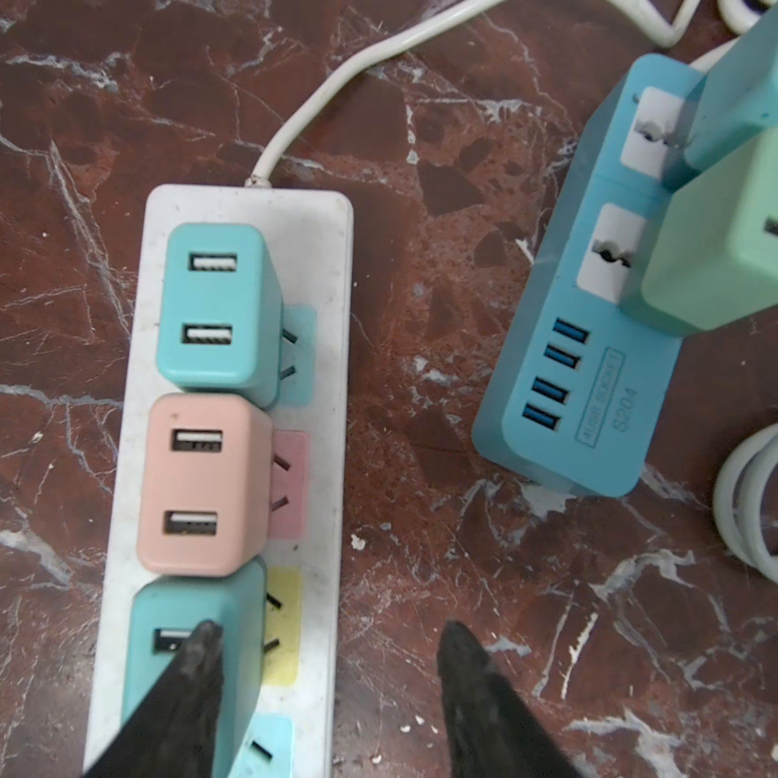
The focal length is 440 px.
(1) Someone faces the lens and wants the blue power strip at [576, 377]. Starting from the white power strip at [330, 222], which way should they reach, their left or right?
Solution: Left.
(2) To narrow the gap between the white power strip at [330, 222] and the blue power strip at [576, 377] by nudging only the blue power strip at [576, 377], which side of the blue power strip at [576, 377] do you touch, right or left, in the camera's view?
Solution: Right.
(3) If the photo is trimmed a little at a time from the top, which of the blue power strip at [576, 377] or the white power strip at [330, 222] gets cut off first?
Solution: The white power strip.
